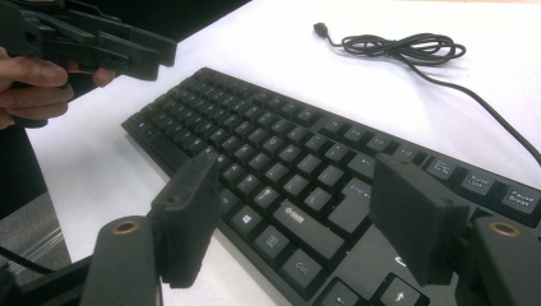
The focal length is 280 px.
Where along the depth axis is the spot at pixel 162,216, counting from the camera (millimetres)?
Somewhere near 68 mm.
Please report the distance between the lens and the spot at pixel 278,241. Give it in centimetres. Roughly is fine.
I'd say 16 cm.
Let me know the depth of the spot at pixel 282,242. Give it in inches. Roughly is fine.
Roughly 6 in.
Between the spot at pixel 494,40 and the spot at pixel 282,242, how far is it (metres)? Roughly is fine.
Somewhere around 0.30 m.
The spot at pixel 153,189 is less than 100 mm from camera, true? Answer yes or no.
No
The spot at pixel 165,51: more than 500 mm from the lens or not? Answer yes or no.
No
